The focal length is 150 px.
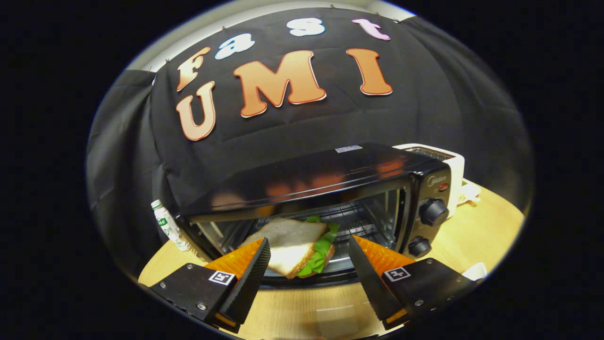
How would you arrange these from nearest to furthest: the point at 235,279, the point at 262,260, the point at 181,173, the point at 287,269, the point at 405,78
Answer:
1. the point at 235,279
2. the point at 262,260
3. the point at 287,269
4. the point at 405,78
5. the point at 181,173

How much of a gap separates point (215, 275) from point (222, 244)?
0.132 metres

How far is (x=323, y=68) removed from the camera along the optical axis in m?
0.453

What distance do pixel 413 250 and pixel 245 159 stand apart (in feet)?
1.980

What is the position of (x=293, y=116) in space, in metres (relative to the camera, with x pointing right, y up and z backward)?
(-0.049, 0.247, -0.517)

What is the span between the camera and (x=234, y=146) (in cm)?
55.7

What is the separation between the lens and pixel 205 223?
0.500ft

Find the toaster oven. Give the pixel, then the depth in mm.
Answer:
(330, 189), 121 mm

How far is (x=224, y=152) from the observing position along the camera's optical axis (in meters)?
0.566

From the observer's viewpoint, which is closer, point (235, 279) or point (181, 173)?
point (235, 279)

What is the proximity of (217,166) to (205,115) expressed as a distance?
0.268m

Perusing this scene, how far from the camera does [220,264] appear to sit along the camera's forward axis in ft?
0.270

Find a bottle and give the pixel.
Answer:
(167, 225)

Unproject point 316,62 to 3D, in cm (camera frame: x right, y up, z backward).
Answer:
(3.7, 51.1, -44.3)

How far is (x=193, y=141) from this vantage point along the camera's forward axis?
0.553 m

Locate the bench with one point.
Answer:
[471,235]

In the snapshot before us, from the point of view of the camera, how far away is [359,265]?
3.90 inches

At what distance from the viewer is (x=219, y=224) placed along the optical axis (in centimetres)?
18.2

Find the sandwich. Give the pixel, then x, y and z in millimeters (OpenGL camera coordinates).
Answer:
(295, 245), at (-14, -97, -171)

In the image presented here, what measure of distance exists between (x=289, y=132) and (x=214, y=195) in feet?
1.378

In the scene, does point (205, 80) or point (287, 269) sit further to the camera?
point (205, 80)
